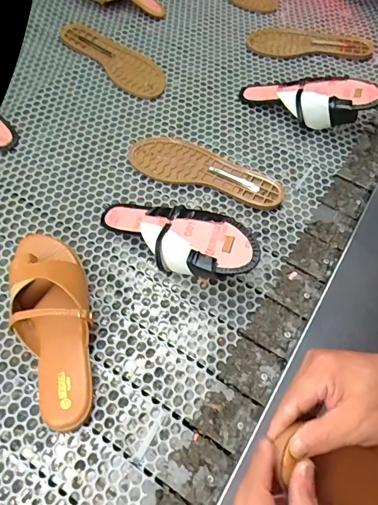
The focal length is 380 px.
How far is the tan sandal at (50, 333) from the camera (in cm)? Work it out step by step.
Opposite edges: (50, 236), (54, 430)
Real size: about 24.2 cm
Apparent size = sqrt((54 - 50)^2 + (430 - 236)^2) = 194 px
Distance = focal length * real size / apparent size = 380 * 24.2 / 194 = 47.4 cm
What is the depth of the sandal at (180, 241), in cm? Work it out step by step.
Opposite edges: (102, 225), (259, 245)
Real size: about 22.6 cm
Apparent size = sqrt((259 - 102)^2 + (245 - 225)^2) = 158 px
Distance = focal length * real size / apparent size = 380 * 22.6 / 158 = 54.4 cm
